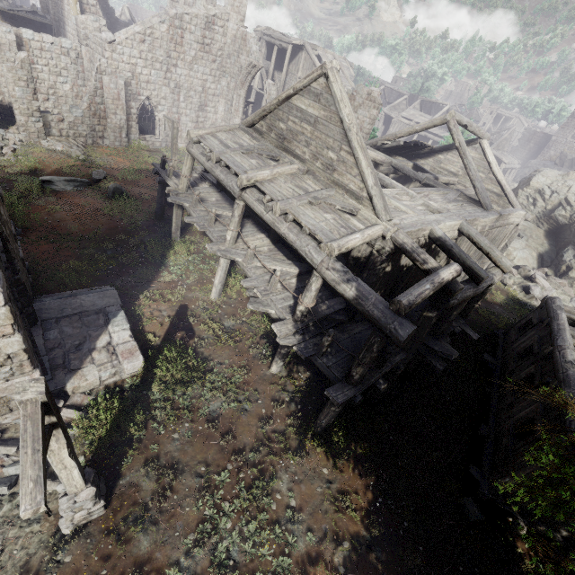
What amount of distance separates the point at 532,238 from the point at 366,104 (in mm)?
17299

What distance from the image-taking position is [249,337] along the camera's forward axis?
11352mm

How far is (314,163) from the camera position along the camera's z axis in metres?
10.4

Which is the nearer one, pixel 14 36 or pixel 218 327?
pixel 218 327

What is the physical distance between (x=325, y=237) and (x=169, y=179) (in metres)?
9.72

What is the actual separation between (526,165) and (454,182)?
126ft

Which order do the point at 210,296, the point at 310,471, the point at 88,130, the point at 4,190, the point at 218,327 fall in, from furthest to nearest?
the point at 88,130
the point at 4,190
the point at 210,296
the point at 218,327
the point at 310,471

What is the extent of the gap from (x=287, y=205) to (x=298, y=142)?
11.7 ft

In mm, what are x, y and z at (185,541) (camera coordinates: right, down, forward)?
(-2260, 5624, 6371)

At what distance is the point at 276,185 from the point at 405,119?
45.4m

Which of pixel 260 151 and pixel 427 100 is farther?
pixel 427 100

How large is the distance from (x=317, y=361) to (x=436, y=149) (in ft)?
61.5

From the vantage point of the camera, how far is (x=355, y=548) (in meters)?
6.99

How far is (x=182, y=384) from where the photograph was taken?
8766 millimetres

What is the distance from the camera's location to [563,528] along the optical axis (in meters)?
7.53

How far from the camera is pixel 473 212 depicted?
1325 centimetres

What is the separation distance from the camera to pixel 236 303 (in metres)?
12.8

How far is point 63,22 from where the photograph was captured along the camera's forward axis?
25641mm

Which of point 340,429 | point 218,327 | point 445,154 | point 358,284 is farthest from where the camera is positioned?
point 445,154

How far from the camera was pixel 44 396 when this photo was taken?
11.9ft

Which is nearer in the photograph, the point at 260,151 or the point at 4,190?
the point at 260,151

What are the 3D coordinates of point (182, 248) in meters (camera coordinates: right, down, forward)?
(-5.34, -1.99, 14.66)

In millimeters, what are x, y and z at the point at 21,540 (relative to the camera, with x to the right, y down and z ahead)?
(-5425, 5151, 5855)
